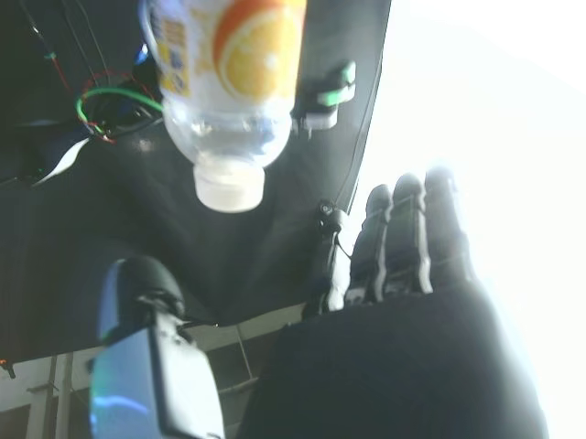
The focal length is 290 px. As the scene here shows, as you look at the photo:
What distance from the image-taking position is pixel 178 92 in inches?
4.44

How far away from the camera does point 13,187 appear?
53.9 centimetres

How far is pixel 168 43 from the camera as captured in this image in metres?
0.103

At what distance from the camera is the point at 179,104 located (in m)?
0.116

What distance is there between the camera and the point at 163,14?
97mm

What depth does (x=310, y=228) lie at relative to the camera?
812 mm
